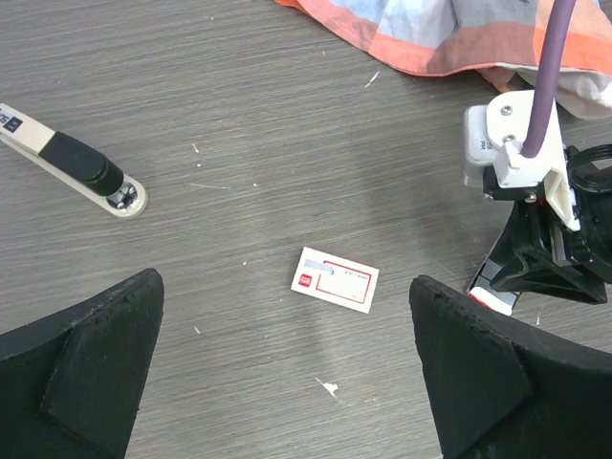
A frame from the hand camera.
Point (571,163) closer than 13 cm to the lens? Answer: no
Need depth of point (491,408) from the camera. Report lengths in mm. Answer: ~89 mm
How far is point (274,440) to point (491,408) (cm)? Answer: ~28.2 cm
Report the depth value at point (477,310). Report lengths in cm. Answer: ~10.5 cm
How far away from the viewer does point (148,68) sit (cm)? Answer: ~40.0 cm
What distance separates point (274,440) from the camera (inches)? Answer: ~13.0 in
